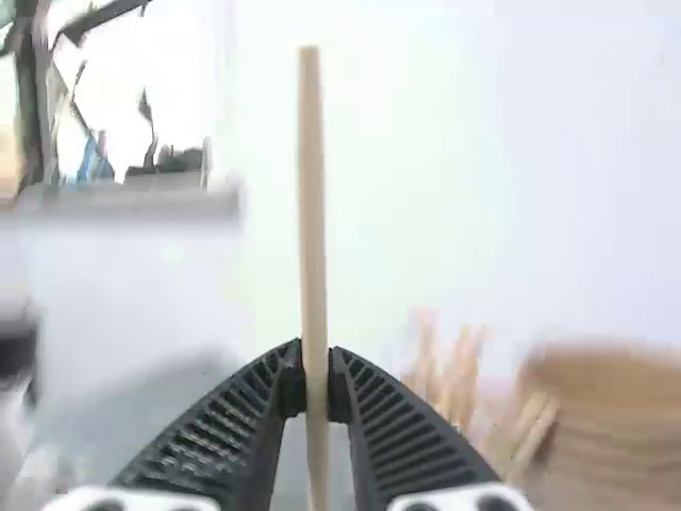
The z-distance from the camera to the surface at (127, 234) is 86.4 cm.
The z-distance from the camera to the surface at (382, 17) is 50.7 cm.
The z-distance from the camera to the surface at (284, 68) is 59.3 cm.
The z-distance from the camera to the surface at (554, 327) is 45.4 cm.
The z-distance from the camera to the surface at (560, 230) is 43.8 cm.
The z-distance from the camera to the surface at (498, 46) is 44.4 cm.
